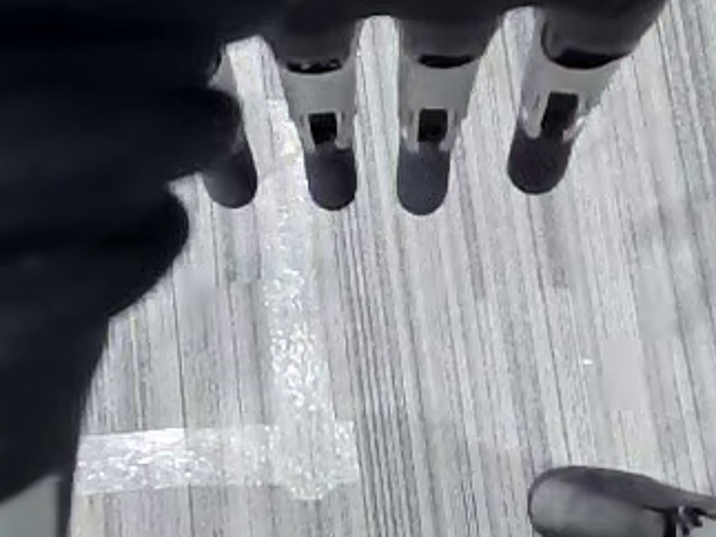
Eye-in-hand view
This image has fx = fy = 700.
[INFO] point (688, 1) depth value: 59.7 centimeters.
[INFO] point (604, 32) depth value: 9.4 centimeters.
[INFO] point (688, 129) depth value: 58.8 centimeters.
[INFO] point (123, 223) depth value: 5.8 centimeters.
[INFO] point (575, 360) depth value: 58.4 centimeters.
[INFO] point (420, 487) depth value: 59.8 centimeters.
